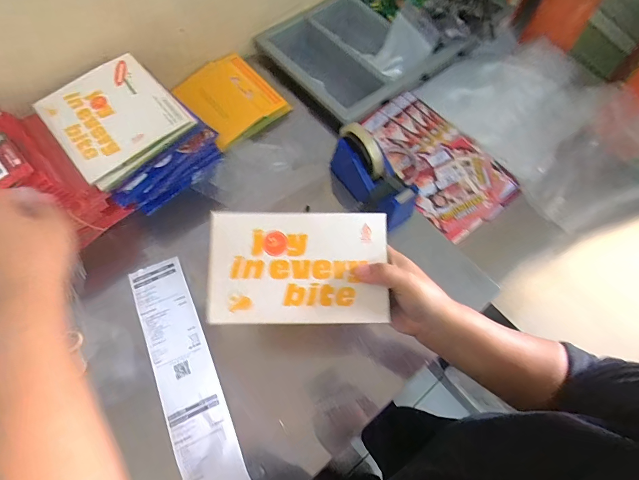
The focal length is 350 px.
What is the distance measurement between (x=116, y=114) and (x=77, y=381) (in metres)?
0.389

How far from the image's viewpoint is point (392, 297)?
34.9cm

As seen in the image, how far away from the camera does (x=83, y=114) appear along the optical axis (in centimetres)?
49.9

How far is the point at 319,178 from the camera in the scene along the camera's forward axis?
62.3 centimetres

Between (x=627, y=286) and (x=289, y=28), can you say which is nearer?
(x=289, y=28)

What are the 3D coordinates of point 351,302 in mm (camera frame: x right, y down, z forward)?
(32, 61, 343)

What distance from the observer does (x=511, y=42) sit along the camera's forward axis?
2.806 feet

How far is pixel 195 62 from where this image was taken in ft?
2.217

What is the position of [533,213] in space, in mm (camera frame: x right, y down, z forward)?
(398, -49, 649)

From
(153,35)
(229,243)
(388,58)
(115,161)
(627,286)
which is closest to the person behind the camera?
(229,243)

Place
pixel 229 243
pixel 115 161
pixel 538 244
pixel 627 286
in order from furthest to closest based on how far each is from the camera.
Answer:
pixel 627 286 > pixel 538 244 > pixel 115 161 > pixel 229 243

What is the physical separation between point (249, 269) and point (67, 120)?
38.7 cm

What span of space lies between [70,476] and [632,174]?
34.60 inches

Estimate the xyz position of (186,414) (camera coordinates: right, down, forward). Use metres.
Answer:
(-0.178, 0.233, 0.467)

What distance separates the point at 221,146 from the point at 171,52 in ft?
0.674

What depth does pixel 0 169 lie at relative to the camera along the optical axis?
0.425 metres

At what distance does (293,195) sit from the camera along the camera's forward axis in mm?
616

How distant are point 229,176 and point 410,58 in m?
0.464

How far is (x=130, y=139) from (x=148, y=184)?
80mm

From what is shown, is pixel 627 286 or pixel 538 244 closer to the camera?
pixel 538 244

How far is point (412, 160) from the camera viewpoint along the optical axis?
2.137ft

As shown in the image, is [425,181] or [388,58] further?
[388,58]

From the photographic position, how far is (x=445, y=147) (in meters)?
0.670
